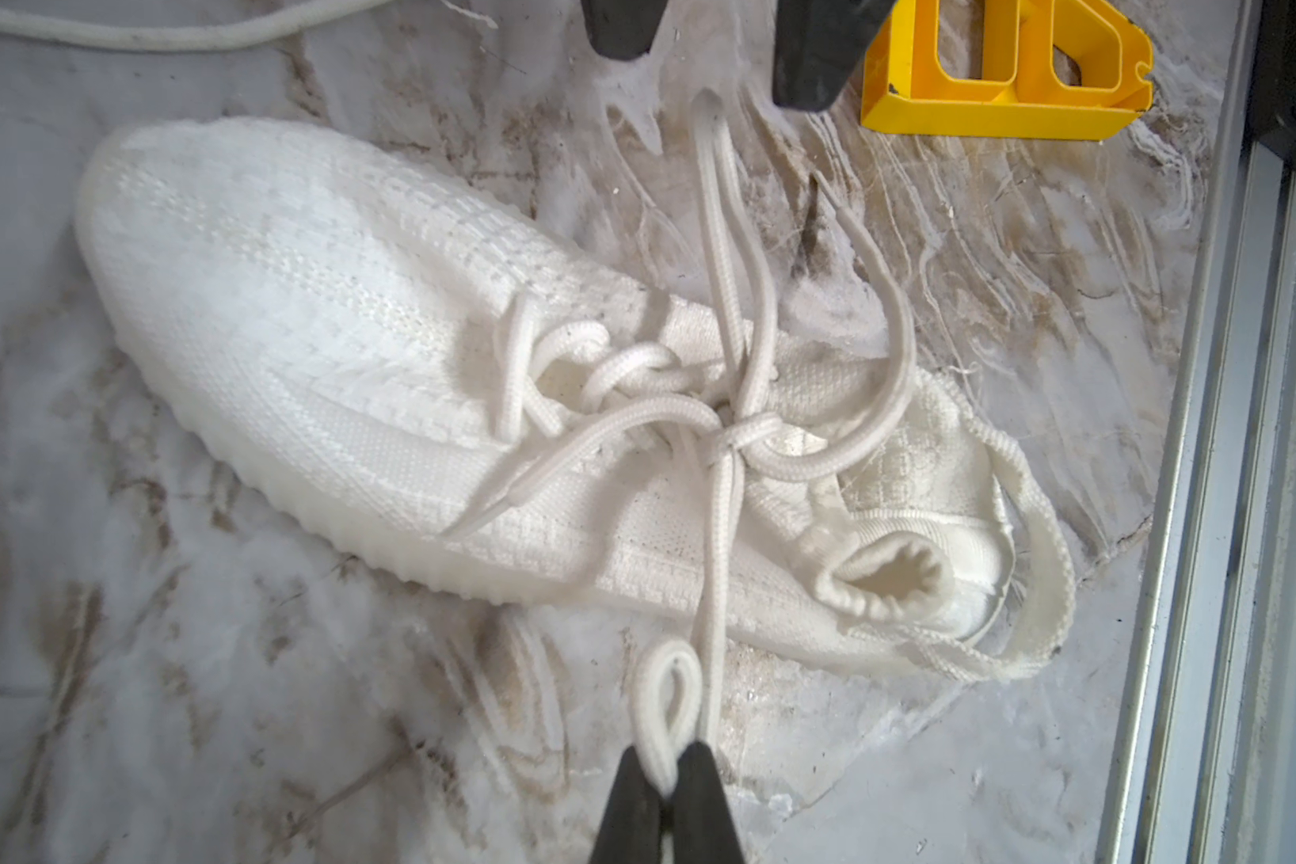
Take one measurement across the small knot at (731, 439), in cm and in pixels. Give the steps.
Physical size ≈ 1.6 cm
Opposite edges: (701, 454), (780, 416)
Apparent size = sqrt((780 - 701)^2 + (454 - 416)^2) = 88 px
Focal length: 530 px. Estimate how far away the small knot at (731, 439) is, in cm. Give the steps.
Distance from the camera = focal length * physical size / apparent size = 530 * 1.6 / 88 = 9.6 cm
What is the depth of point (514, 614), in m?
0.152
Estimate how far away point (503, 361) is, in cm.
11.3
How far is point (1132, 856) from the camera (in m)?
0.207
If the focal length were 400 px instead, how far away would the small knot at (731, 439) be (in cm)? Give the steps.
Distance from the camera = focal length * physical size / apparent size = 400 * 1.6 / 88 = 7.3 cm
